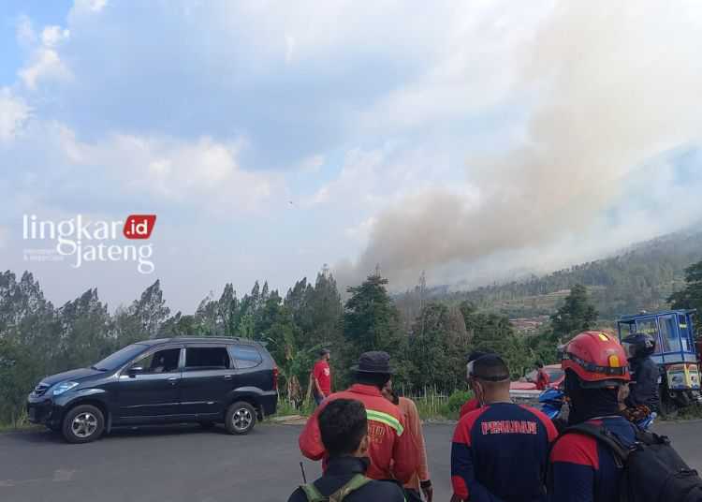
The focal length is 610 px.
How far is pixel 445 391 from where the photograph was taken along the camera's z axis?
30.3m

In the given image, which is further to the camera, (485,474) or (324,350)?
(324,350)

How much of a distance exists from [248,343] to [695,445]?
23.9ft

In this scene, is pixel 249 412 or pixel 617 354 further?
pixel 249 412

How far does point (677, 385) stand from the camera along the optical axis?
1135 centimetres

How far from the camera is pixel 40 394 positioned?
912 centimetres

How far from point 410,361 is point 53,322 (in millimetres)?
17186

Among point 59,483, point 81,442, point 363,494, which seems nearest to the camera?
point 363,494

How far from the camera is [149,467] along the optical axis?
25.0 feet

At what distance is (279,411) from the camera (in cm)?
1246

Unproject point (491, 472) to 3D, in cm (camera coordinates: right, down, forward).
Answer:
(66, 104, 287)

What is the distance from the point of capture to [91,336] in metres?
25.7

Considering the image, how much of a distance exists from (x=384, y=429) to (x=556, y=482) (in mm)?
1284

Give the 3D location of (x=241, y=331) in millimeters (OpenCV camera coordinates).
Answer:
(-3182, 2316, 17703)

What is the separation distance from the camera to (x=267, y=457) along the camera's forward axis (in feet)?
27.5

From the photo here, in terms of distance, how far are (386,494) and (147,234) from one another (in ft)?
57.4

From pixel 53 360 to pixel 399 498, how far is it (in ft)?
82.2

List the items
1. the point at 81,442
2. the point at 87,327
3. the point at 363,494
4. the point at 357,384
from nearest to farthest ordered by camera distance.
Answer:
the point at 363,494, the point at 357,384, the point at 81,442, the point at 87,327

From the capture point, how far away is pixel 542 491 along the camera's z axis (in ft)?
9.57

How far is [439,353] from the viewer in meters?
32.3

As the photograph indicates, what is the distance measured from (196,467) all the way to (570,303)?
25.8 metres

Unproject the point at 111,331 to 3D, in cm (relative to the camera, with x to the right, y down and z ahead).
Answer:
(-1059, 354, 2709)

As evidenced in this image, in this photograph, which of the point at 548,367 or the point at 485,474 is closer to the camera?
the point at 485,474
